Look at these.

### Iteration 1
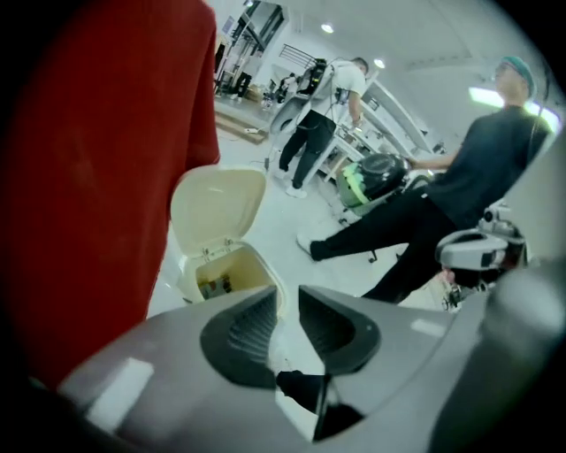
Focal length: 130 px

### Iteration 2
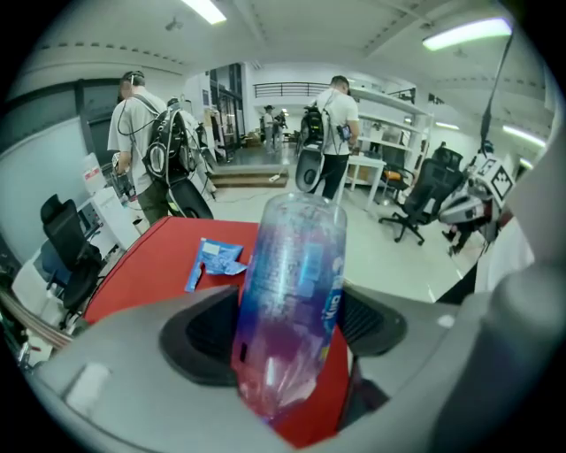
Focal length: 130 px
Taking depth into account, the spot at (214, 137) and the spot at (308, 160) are 318 cm apart.
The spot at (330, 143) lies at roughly 122 cm from the camera.
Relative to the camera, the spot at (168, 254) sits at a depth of 27 cm.
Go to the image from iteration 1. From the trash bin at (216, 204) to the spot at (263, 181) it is 10 cm.
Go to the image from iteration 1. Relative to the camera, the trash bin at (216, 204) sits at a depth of 23 cm.
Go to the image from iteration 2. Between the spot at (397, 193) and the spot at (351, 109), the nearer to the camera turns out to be the spot at (351, 109).
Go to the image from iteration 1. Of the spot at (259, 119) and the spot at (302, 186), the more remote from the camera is the spot at (259, 119).
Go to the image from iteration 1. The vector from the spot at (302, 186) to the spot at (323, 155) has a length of 44 cm.
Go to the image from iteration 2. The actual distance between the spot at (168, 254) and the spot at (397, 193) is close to 205 cm.
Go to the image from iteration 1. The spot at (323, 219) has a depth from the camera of 151 cm.
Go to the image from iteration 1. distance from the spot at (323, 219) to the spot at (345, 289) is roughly 80 cm
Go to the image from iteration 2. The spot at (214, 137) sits 302 cm from the camera.
